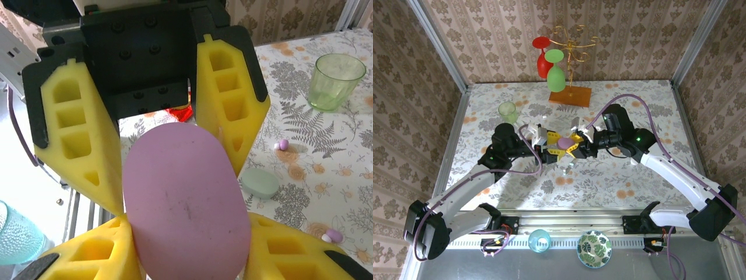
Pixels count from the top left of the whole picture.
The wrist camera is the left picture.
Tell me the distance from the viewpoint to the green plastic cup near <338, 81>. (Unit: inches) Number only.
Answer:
15.5
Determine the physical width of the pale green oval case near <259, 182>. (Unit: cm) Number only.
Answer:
5.4
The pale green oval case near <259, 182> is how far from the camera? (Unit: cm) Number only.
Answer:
36.5
